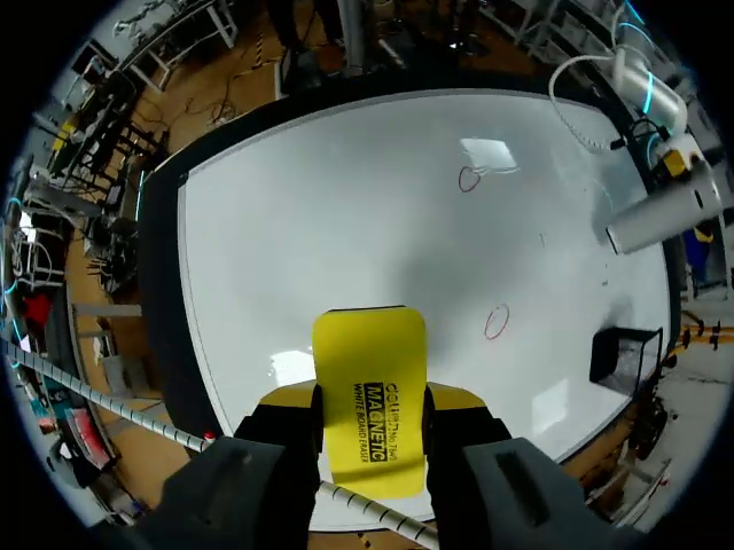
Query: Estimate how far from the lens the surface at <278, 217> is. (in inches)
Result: Approximately 9.8 in.
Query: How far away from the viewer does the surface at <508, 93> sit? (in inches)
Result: Somewhere near 10.0 in.
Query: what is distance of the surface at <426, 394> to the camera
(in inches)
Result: It's roughly 3.6 in from the lens.
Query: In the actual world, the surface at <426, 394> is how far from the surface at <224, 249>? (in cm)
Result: Just about 26.8 cm.
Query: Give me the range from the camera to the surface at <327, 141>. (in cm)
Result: 25.5 cm, roughly.
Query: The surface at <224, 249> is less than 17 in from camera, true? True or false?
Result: True.
